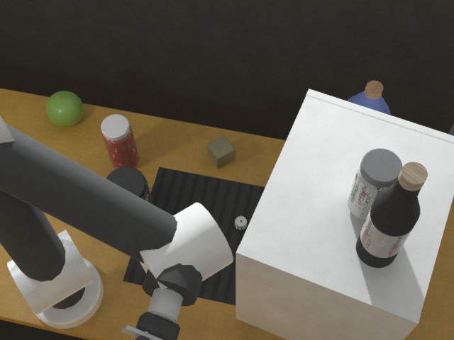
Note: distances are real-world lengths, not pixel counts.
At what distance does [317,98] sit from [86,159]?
591 millimetres

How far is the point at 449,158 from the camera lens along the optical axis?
39.67 inches

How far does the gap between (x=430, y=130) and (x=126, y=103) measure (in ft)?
3.743

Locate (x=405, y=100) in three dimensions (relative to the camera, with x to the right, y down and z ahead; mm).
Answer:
(466, -182, 1646)

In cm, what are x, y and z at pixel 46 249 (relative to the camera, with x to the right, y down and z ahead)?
(-29.8, 13.2, 104.2)

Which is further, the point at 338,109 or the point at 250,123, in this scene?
the point at 250,123

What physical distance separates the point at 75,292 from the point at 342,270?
1.671 feet

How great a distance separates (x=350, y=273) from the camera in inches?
36.01

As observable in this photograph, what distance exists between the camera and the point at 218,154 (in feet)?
4.473

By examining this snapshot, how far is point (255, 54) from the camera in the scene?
162.1 cm

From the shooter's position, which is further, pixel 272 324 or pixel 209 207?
pixel 209 207

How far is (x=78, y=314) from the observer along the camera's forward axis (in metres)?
1.204

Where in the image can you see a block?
(221,151)

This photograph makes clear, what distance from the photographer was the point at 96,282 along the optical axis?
48.60 inches

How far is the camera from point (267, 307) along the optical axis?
1093mm

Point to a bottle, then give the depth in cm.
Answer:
[391,217], 78.9 cm

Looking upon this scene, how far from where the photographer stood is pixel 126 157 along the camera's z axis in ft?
4.406

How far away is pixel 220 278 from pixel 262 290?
258 mm

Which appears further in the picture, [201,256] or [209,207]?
[209,207]
